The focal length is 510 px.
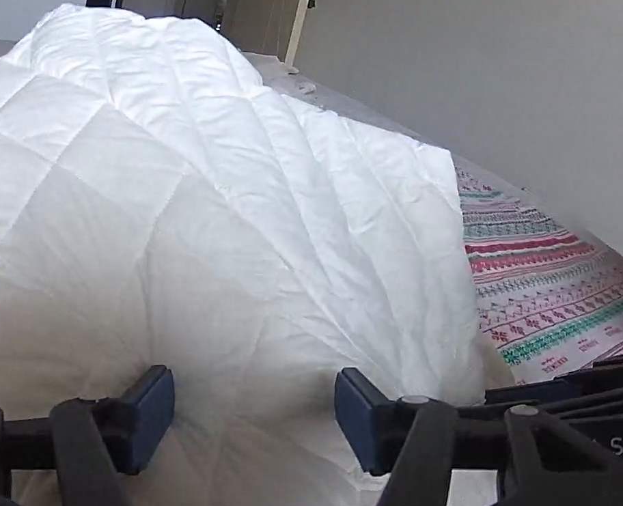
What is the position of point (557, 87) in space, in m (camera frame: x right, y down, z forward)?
(0.763, -0.501, 1.366)

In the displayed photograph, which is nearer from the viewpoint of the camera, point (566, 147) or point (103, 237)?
point (103, 237)

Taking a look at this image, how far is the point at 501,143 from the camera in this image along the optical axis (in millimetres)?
1553

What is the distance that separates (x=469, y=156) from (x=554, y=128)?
0.34 meters

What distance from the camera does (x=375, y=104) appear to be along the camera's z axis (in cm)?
194.8

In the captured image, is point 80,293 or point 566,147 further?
point 566,147

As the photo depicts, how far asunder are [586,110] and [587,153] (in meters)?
0.13

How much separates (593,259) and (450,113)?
46.72 inches

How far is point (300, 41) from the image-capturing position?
220.9 cm

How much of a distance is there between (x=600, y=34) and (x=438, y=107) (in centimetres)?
65.8

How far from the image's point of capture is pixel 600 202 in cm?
131.3

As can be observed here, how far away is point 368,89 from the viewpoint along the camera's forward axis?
6.433ft

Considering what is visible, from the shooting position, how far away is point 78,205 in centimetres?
15.2

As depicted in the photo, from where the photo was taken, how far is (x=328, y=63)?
2.11 metres

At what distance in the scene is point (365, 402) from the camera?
4.67 inches

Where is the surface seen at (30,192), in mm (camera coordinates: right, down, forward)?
(-93, -21, 150)

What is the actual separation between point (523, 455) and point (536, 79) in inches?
63.10

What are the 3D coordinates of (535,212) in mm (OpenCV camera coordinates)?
(345, -63, 725)

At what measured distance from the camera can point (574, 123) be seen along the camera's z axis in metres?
1.35

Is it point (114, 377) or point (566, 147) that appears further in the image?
point (566, 147)
